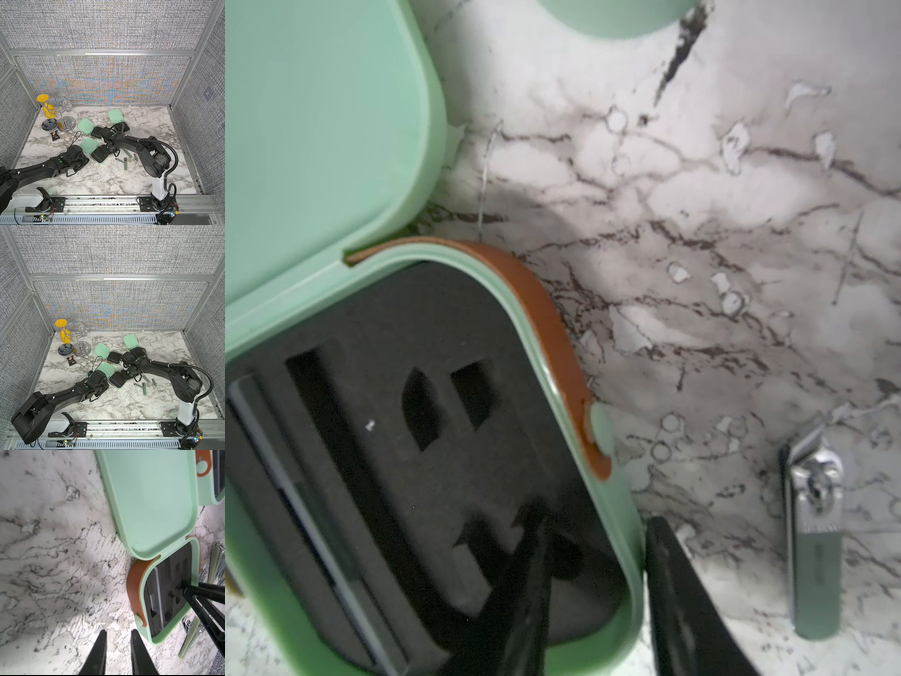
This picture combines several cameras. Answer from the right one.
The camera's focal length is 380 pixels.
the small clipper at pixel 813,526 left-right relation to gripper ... Right
